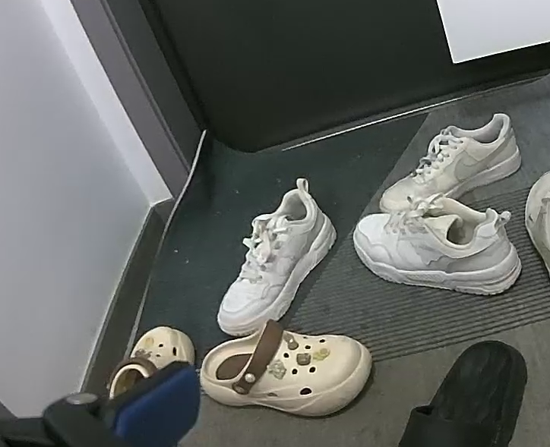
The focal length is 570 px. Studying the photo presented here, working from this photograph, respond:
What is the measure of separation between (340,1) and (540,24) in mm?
421

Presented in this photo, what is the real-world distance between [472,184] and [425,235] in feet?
0.73

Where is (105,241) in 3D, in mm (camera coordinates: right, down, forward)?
(-330, 33, 1061)

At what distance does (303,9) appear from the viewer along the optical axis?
1157 mm

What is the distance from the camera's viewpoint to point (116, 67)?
1078 mm

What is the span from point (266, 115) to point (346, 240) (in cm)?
46.6

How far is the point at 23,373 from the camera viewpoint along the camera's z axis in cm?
75.4

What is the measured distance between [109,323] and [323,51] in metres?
0.72

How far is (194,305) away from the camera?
39.87 inches

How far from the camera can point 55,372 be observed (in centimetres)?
81.9

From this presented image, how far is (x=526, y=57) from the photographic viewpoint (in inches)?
44.77

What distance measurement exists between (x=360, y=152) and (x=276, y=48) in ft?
0.98

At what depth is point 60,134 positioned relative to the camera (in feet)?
3.29

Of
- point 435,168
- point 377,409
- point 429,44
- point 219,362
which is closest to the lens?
point 377,409

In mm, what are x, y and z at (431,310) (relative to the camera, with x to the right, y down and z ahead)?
(222, 125, 779)

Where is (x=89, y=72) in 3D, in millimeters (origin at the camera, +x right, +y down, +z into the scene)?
(-388, -304, 1091)

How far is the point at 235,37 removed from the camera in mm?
1217

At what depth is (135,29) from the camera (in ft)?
3.65

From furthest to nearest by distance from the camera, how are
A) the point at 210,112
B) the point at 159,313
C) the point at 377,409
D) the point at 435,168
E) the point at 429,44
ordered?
the point at 210,112, the point at 429,44, the point at 159,313, the point at 435,168, the point at 377,409

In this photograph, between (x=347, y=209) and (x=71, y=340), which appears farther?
(x=347, y=209)

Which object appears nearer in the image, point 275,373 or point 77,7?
point 275,373

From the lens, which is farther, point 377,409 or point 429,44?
point 429,44

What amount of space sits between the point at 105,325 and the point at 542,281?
729 millimetres
